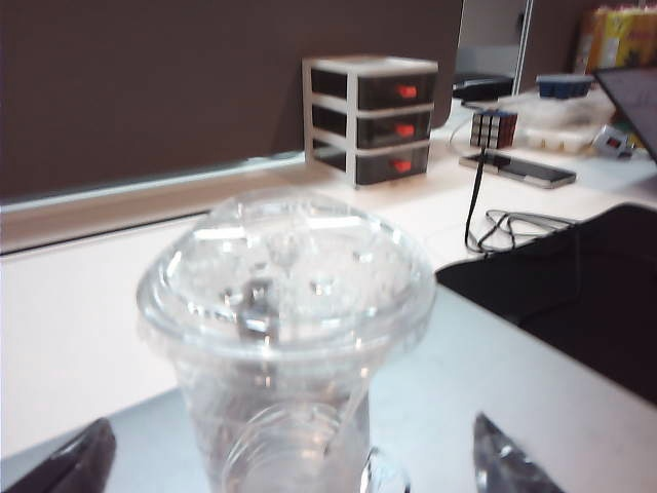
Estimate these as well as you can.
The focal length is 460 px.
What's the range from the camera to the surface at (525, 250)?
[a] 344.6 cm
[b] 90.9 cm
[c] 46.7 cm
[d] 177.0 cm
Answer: [c]
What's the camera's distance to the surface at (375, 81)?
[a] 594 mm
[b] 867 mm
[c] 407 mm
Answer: [a]
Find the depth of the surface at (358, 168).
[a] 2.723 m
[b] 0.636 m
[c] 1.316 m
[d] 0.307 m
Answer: [b]
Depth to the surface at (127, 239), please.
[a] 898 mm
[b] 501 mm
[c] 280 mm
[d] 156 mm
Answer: [b]
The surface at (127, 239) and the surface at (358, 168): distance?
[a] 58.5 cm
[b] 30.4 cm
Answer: [b]
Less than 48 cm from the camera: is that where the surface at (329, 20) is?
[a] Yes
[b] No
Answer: [b]
